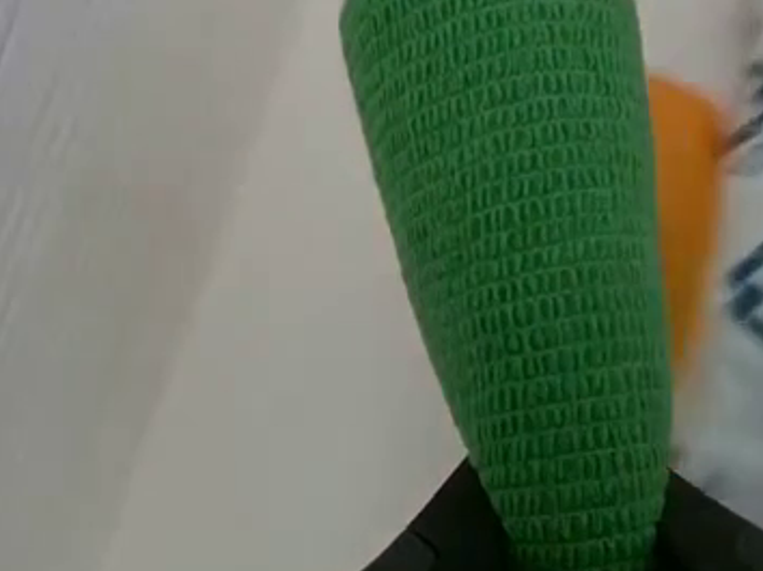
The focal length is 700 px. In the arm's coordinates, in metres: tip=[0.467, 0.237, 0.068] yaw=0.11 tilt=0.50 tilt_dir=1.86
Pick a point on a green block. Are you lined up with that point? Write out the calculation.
Green block: at (520, 268)
Spot straight below the gripper: (545, 460)
Offset right in the picture: about -0.002 m
Offset up in the picture: about 0.020 m
Picture right, in the arm's axes = (cos(yaw), sin(yaw)) = (cos(0.11), sin(0.11)) = (0.994, 0.110)
Picture up, in the arm's axes = (-sin(yaw), cos(yaw)) = (-0.110, 0.994)
Move = offset right * picture right + offset up * picture up = -0.002 * (0.994, 0.110) + 0.020 * (-0.110, 0.994) = (-0.004, 0.020) m
Target = tip + move = (0.467, 0.237) + (-0.004, 0.020) = (0.463, 0.257) m
Length of the move = sqrt((-0.004)^2 + 0.020^2) = 0.02040 m
Lined up (within 0.02 m)? 0.02040 >= 0.02, so no
